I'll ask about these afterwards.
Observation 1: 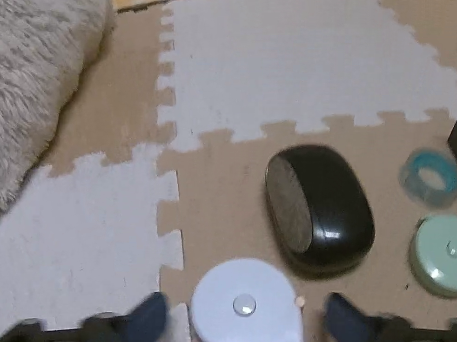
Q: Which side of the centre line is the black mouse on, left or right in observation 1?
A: Right
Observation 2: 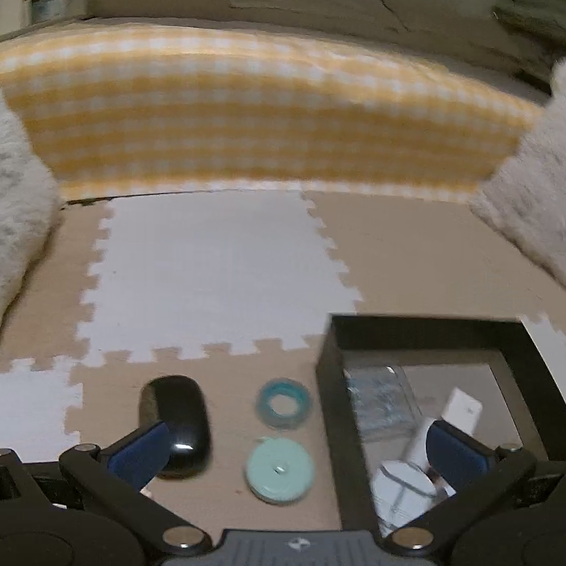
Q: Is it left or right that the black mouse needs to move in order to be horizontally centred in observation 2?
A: Right
